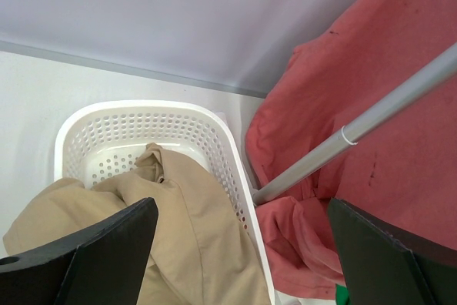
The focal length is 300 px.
Please find the distance between the white basket at pixel <139, 108> and the gripper's fingertips. I need it in cm. Return JSON. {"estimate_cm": 33.4}
